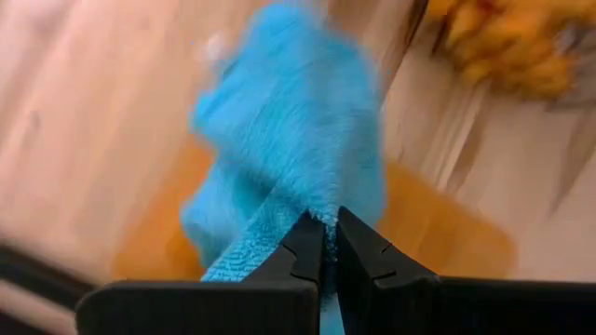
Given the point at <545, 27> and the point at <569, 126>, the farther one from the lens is the point at <569, 126>.
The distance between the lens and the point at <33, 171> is 0.291 m.
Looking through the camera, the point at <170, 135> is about 0.297 m away.
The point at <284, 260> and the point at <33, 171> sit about 0.342 m from each other.
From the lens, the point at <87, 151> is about 0.294 m away.
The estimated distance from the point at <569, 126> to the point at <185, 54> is 0.400 m.
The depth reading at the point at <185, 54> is 0.300 m.
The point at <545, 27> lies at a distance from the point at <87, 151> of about 0.422 m.
